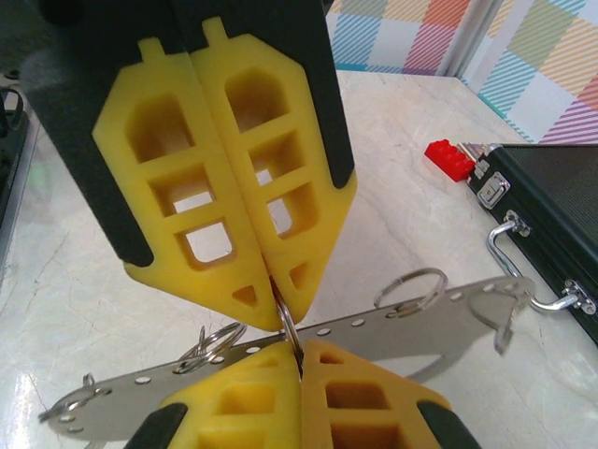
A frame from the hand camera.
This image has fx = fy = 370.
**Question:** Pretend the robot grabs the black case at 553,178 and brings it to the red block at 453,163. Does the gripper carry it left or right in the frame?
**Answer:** left

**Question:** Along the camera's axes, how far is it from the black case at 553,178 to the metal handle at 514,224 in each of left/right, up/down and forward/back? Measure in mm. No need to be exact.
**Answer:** left by 51, down by 52, back by 11

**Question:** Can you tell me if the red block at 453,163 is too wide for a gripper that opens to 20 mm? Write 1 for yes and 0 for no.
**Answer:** 1

